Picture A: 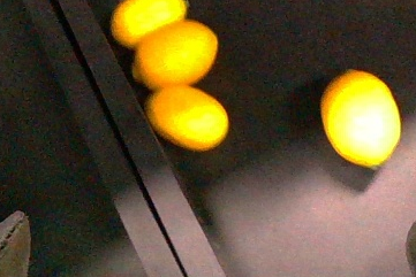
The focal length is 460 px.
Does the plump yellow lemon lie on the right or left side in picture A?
Right.
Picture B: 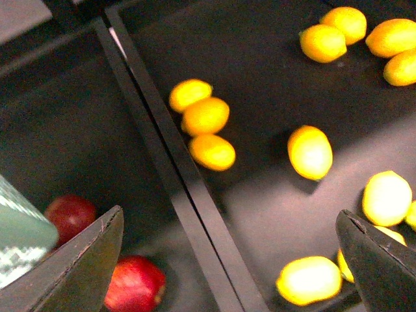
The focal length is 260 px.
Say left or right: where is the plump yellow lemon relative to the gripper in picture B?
Right.
